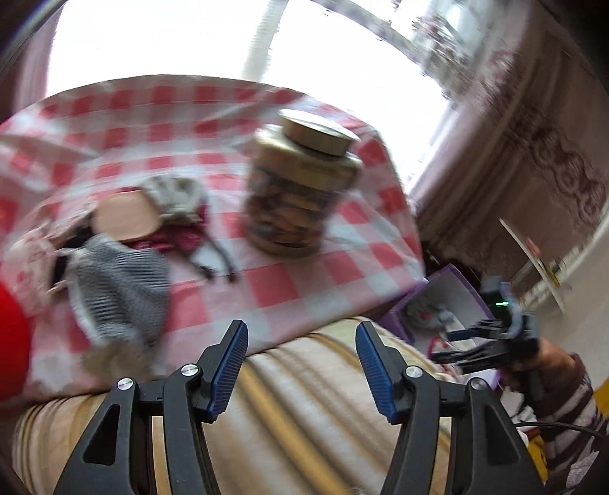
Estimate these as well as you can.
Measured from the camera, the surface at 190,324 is 211 mm away.
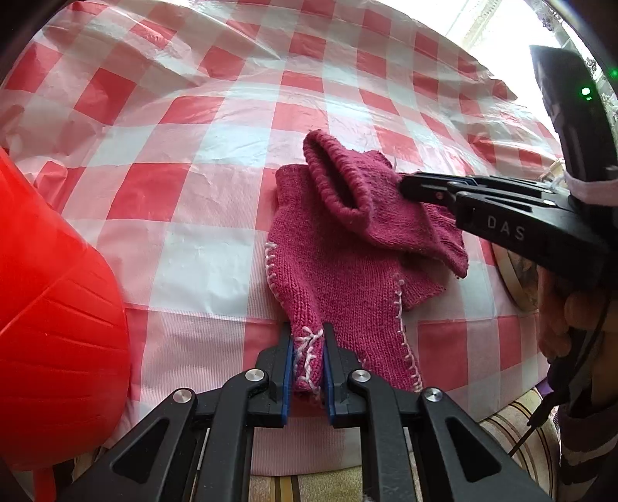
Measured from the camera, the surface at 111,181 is 132 mm away.
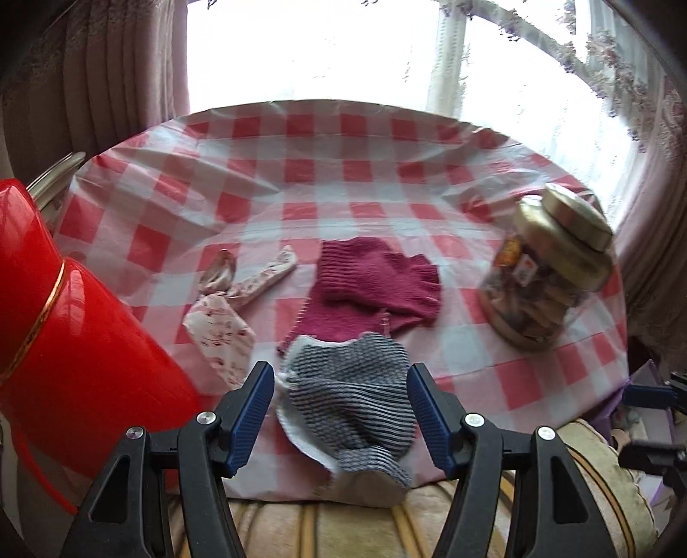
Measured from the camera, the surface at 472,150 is 487 mm away.
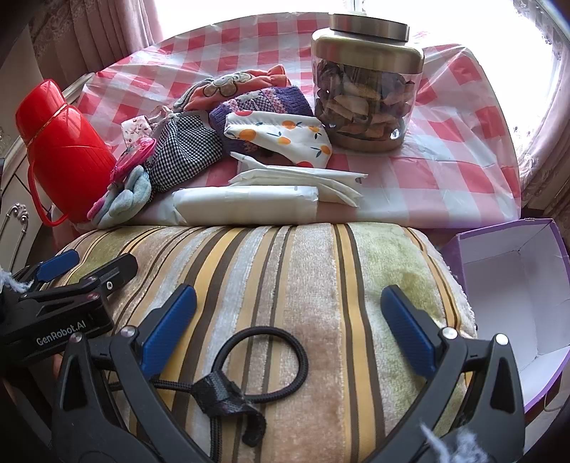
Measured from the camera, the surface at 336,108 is 230 mm away.
